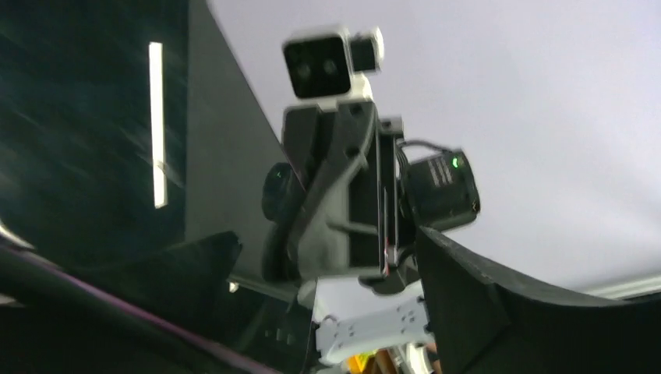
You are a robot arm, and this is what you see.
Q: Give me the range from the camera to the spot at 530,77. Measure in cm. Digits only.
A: 68.3
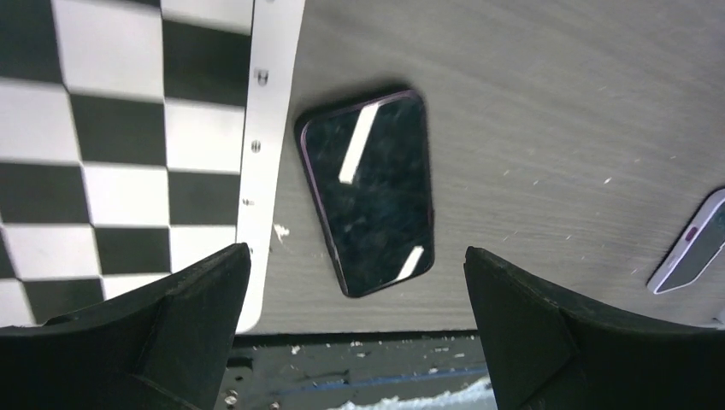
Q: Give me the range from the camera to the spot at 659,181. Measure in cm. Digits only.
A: 34.3
